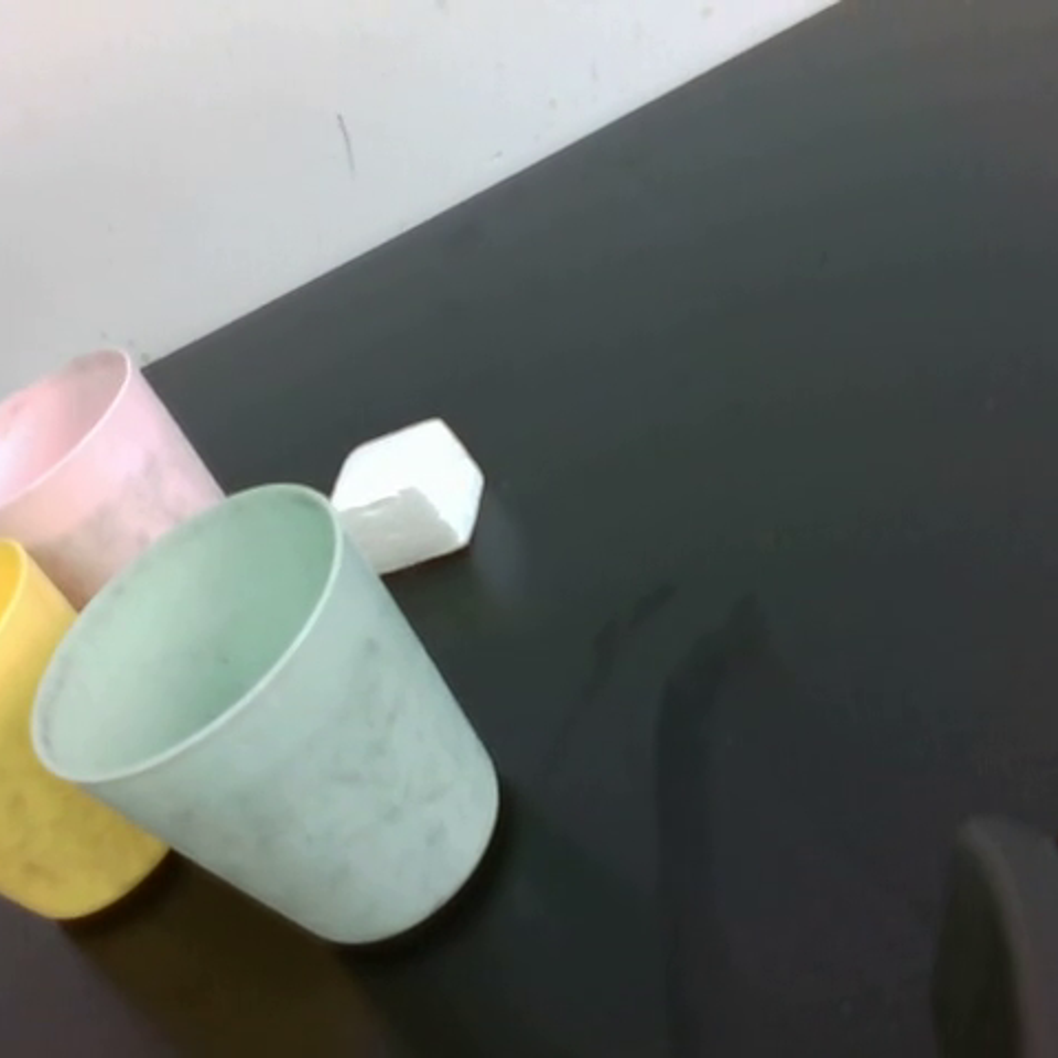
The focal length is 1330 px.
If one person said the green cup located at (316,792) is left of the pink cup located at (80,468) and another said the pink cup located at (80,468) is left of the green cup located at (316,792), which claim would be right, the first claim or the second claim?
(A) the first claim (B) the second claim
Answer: (B)
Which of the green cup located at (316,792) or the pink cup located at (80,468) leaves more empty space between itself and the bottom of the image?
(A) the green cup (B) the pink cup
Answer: (B)
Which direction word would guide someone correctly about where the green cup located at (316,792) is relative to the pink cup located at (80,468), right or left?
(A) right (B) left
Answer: (A)
